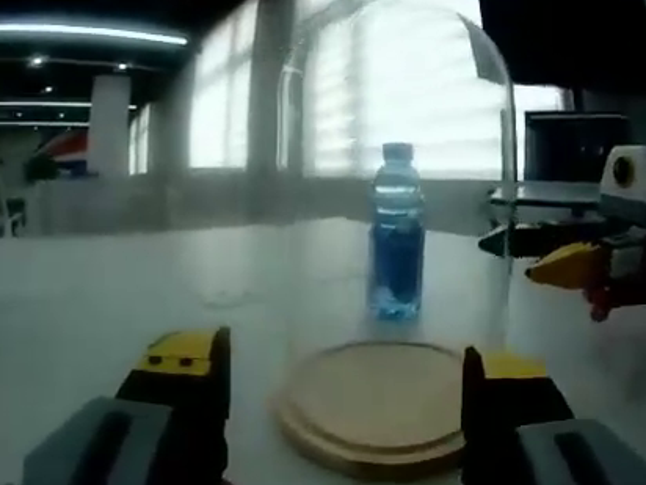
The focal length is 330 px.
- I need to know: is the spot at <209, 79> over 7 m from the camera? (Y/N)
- N
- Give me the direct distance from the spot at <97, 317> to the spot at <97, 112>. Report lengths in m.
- 5.34 m
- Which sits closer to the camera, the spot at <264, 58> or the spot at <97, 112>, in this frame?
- the spot at <264, 58>
